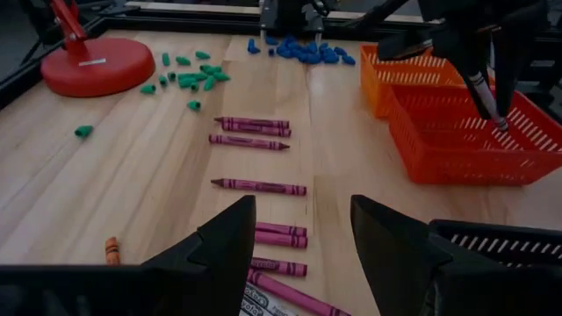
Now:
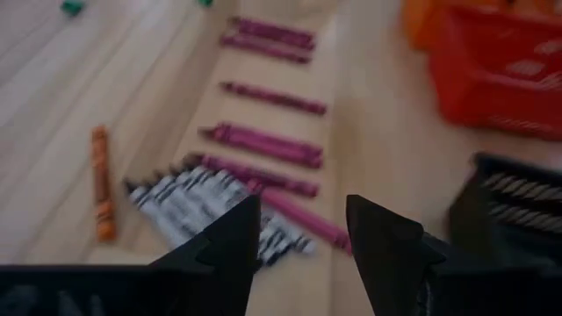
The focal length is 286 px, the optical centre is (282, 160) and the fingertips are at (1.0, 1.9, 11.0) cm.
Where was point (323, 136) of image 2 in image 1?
[306, 216]
